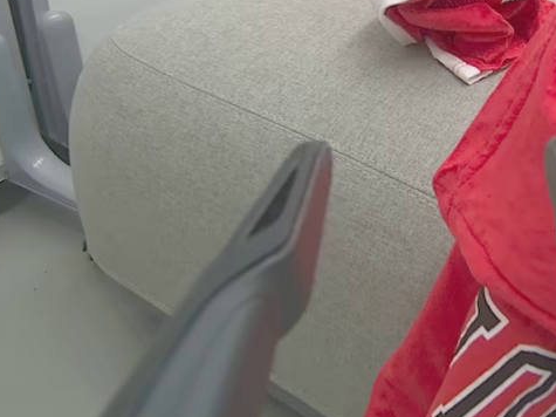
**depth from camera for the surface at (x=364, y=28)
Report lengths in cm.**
Close to 44.1 centimetres.

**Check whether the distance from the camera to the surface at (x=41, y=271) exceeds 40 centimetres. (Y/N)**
Y.

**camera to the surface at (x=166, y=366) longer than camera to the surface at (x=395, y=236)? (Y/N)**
N.

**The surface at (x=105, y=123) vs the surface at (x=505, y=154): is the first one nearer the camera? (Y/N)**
N.

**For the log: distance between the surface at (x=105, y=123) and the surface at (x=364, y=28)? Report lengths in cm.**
My estimate is 21.3 centimetres.

